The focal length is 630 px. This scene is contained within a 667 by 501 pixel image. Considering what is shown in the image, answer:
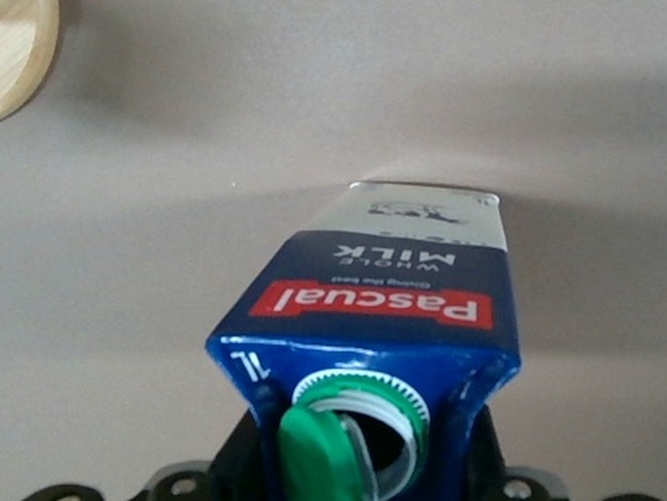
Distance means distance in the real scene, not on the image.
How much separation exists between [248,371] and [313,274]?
3.5 centimetres

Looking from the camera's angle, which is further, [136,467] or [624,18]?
[136,467]

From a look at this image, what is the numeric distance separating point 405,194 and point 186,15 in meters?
0.145

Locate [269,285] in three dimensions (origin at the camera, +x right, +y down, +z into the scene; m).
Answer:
(-0.014, 0.008, 0.148)

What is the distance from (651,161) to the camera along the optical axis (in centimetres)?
29.2

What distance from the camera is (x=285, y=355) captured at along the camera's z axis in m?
0.123

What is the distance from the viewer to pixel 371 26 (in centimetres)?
30.0

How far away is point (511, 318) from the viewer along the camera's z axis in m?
0.133

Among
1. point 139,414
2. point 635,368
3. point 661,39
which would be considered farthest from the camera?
point 139,414

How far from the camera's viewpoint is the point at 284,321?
0.424 feet

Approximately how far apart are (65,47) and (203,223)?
0.371 feet

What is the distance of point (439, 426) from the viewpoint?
0.400 feet

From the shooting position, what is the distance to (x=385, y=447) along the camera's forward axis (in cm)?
12.3

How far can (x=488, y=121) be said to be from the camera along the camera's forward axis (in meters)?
0.302

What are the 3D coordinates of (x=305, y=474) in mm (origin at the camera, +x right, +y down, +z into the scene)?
(-5, 42, 120)

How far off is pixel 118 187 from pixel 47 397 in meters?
0.136

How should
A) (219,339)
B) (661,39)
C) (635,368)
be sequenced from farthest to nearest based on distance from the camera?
(635,368), (661,39), (219,339)

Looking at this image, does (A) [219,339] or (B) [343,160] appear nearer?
(A) [219,339]

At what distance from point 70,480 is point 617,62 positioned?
0.390 m

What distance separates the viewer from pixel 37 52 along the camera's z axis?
1.071ft

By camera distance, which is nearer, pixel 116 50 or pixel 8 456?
pixel 116 50

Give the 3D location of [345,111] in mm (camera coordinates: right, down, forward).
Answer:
(7, -70, 313)

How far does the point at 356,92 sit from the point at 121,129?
12.5 cm
